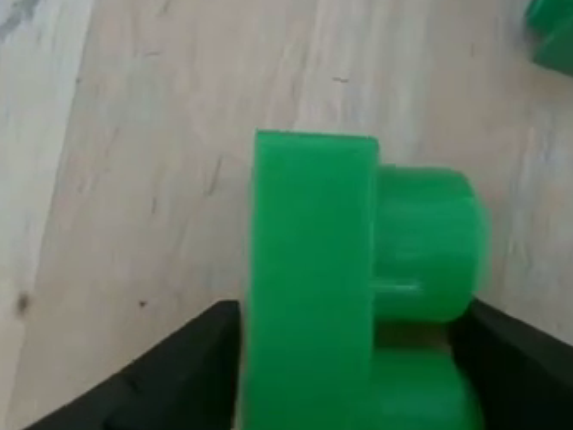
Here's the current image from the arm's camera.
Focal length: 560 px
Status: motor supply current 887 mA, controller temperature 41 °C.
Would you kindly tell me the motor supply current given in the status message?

The motor supply current is 887 mA.

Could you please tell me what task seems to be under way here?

Gripping a green block

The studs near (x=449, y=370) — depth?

Approx. 9.4 cm

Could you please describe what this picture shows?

A green toy-like block with rounded studs sits between two dark gripper fingers above a pale wooden surface, with part of another green object at the upper right edge.

